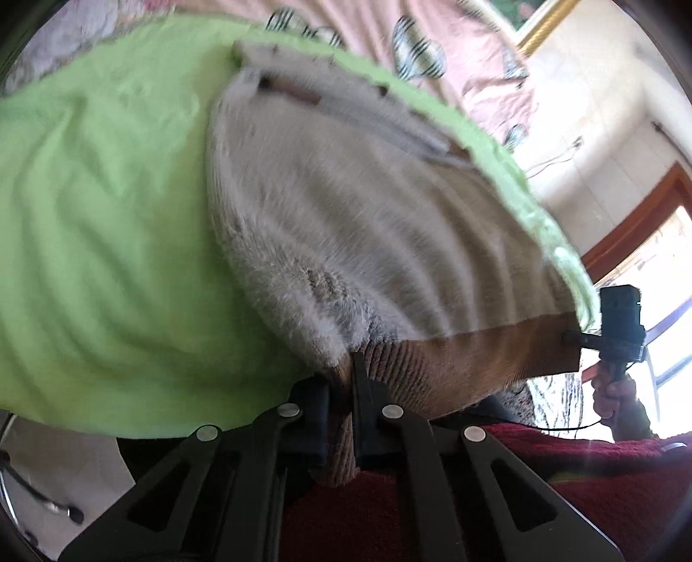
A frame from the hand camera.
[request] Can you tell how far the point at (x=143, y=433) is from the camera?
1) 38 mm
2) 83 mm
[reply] 2) 83 mm
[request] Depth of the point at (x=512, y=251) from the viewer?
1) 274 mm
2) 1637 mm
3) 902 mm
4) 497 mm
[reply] 1) 274 mm
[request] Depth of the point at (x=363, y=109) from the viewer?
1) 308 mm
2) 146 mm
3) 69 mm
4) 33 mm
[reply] 1) 308 mm
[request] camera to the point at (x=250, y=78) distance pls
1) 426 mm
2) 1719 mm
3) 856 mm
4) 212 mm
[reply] 4) 212 mm
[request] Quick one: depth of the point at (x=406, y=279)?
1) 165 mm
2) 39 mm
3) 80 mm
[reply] 1) 165 mm
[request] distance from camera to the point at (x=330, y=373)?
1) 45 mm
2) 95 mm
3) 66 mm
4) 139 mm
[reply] 2) 95 mm
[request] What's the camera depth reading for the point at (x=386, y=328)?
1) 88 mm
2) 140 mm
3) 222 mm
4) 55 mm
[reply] 2) 140 mm
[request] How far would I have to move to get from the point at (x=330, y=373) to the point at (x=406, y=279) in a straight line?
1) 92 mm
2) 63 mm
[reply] 1) 92 mm
